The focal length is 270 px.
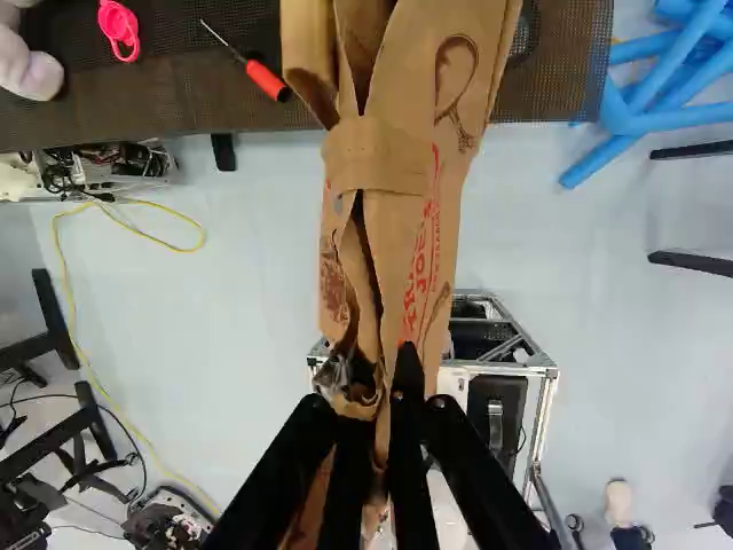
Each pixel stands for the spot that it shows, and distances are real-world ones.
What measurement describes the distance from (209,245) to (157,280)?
0.357 m

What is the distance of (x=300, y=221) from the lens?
1.124 meters

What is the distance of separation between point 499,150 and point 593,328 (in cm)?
79.1

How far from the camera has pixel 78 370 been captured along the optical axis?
61.21 inches

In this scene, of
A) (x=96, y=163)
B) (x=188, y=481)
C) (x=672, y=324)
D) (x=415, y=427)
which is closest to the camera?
(x=415, y=427)

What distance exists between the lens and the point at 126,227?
49.25 inches

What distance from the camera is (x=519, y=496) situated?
0.288 ft

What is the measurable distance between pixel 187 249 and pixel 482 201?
4.221 ft

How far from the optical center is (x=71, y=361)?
1497 millimetres

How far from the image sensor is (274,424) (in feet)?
4.782

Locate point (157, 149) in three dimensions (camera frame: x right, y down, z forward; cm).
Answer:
(-84.7, -52.4, 103.1)

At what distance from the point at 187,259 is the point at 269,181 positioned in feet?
1.843

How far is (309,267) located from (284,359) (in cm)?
49.2

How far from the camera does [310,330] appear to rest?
1276mm

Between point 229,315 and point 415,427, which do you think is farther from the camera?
point 229,315

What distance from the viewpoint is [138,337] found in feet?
4.667

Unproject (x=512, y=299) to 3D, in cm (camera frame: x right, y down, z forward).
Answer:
(54.3, 5.5, 110.2)

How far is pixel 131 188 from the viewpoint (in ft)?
3.748

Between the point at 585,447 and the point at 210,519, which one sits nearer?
the point at 585,447

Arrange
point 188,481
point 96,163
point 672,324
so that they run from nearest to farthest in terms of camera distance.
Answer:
1. point 96,163
2. point 672,324
3. point 188,481

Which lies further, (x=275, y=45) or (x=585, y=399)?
(x=585, y=399)

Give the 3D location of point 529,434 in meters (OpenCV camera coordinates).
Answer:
(0.370, 0.364, 0.663)

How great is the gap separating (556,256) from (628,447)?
3.214 ft
